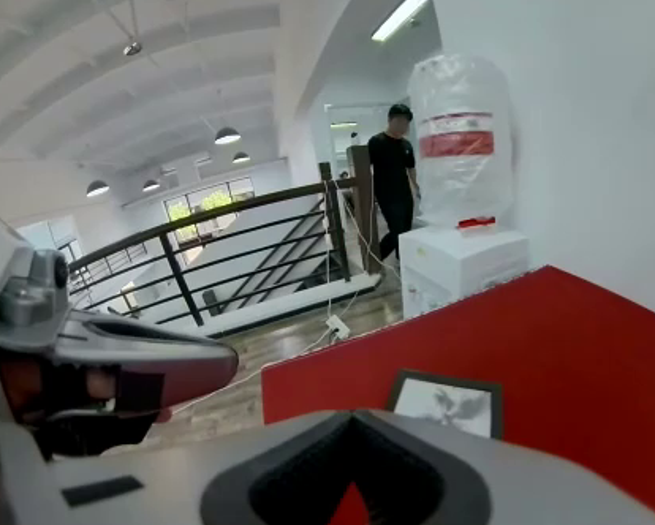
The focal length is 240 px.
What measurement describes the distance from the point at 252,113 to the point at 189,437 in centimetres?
569.1

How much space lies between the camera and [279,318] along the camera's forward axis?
2047 millimetres

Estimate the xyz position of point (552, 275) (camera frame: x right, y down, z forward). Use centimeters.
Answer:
(59.5, 1.8, 47.6)

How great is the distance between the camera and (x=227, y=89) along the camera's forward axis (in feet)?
13.908

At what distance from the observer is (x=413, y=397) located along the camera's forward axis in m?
0.275

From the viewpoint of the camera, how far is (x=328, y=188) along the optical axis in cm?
197.5

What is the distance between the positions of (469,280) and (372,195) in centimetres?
165.5

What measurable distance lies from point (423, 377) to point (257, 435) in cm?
30.3

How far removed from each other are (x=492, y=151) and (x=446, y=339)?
0.457 meters

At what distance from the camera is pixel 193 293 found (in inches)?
76.62

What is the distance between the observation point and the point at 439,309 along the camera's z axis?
0.470m

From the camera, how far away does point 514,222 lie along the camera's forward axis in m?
0.626

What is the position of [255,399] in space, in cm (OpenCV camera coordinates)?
(-43.9, 79.0, 124.1)

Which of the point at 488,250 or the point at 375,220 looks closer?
the point at 488,250

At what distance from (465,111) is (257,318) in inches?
79.27

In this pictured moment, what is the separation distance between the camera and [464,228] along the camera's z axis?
57.0 cm

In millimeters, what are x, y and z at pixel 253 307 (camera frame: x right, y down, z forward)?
(-703, 417, 2200)

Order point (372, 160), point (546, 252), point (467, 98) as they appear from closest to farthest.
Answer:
point (467, 98) → point (546, 252) → point (372, 160)

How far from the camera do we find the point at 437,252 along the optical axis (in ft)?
1.897

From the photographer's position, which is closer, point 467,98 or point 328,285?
point 467,98

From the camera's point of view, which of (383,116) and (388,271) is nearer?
(388,271)

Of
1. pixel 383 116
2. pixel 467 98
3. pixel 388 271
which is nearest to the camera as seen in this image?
pixel 467 98

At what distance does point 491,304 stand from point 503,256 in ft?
0.618
